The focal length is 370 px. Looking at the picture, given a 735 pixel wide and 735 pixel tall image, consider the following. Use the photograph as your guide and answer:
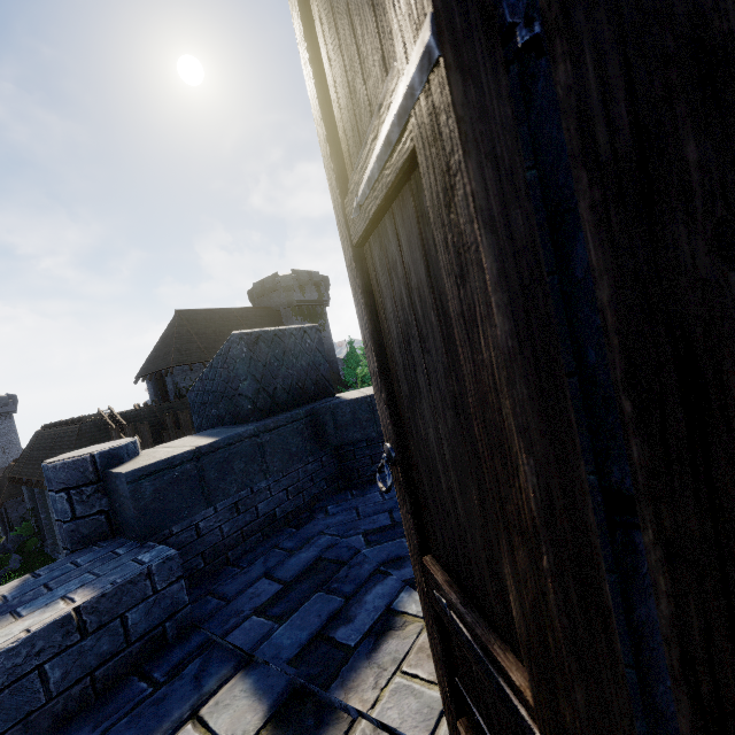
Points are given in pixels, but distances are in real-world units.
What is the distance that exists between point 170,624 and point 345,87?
118 inches

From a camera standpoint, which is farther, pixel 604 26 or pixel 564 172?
pixel 564 172

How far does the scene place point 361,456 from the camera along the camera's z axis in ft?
14.8

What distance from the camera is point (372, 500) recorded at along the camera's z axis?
3.84 m

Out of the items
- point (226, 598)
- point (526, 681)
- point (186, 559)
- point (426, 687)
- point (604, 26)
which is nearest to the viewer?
point (604, 26)

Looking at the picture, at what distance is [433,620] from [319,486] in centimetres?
309

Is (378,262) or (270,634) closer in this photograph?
(378,262)

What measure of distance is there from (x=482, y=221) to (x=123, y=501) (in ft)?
10.6

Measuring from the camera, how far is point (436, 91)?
1.70ft

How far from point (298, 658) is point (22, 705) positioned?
1.32 meters

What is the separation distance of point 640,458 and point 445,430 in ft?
1.30

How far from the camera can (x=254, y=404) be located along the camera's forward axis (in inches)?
154

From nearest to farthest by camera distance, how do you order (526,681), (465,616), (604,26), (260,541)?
(604,26), (526,681), (465,616), (260,541)

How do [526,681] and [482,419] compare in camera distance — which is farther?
[526,681]

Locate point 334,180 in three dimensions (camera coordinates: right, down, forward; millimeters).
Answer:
(-102, -584, 1150)

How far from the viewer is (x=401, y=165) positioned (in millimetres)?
692

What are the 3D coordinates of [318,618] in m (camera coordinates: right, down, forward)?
(-0.29, 1.52, 2.22)

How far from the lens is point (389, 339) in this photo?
1.10 meters

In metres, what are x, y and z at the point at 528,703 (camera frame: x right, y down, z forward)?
(0.30, 0.62, 0.68)

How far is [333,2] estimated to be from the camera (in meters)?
0.93

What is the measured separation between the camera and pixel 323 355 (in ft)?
16.0

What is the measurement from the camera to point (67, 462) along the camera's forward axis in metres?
2.87

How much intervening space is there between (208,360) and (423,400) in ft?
115
